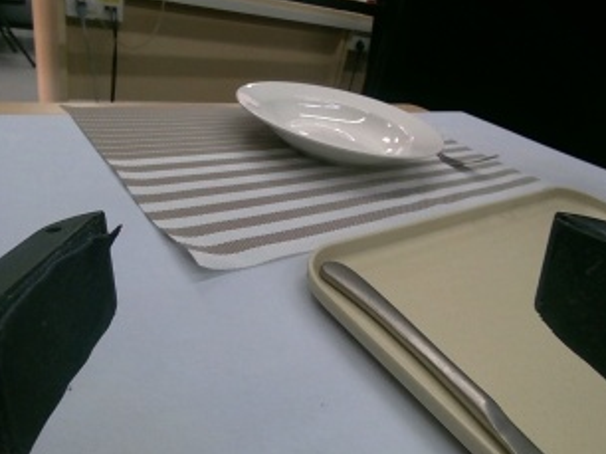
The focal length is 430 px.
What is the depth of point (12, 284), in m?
0.062
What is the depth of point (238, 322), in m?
0.206
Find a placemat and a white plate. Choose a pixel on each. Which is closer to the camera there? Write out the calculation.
Placemat: at (252, 203), depth: about 31.2 cm
White plate: at (351, 129), depth: about 49.4 cm
Depths: 31.2 < 49.4
Closer to the camera: placemat
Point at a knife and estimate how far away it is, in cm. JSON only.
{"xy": [339, 274], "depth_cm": 24.1}
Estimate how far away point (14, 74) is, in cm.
258.6
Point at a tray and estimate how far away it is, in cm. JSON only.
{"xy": [452, 264], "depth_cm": 28.7}
